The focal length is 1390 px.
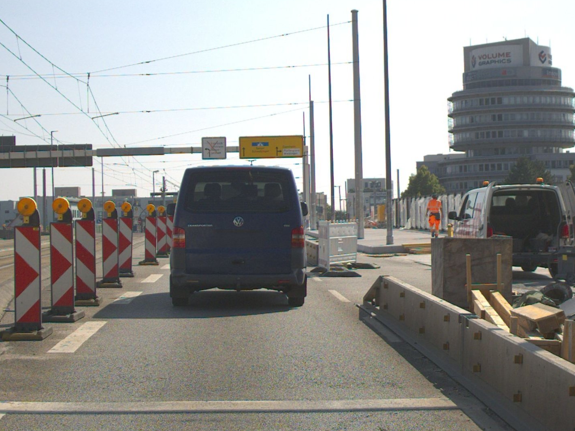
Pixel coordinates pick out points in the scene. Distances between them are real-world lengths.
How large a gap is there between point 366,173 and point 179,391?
159 ft

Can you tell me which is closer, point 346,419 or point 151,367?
point 346,419

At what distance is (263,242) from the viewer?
59.2 ft

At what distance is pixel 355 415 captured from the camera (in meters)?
9.73

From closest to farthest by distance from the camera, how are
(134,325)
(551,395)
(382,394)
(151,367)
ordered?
(551,395) < (382,394) < (151,367) < (134,325)

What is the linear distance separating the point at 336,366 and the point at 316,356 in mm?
735

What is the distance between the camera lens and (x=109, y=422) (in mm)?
9365

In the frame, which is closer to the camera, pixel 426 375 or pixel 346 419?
pixel 346 419

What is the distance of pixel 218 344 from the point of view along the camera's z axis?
562 inches

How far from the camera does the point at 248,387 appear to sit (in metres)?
11.0

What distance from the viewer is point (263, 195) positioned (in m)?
18.1

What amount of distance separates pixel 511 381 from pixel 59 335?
6483 millimetres

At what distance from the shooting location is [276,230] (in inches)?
712

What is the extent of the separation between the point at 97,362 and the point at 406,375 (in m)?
2.88

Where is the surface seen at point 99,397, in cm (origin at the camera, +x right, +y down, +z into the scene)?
(-142, 137, 1050)

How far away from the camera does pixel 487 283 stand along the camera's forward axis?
1687 cm

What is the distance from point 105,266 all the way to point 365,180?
1572 inches

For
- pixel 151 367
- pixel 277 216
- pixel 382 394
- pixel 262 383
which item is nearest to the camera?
pixel 382 394

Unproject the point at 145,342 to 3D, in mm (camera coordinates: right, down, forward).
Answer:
(-1471, 1309, 14340)

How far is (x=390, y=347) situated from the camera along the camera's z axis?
14.0 m

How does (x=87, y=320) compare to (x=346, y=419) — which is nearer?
(x=346, y=419)

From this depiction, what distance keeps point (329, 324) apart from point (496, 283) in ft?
6.93

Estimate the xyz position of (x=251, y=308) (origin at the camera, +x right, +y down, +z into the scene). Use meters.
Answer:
(-0.50, 1.27, 19.06)
